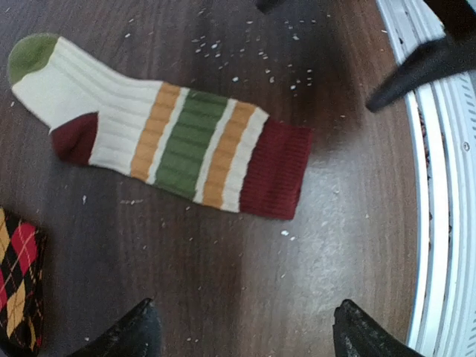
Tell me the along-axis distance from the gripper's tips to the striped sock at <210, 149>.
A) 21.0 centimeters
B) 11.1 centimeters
B)
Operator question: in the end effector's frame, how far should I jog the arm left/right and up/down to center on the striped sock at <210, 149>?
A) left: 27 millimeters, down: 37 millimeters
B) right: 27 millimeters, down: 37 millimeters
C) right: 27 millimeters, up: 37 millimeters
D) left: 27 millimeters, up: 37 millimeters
D)
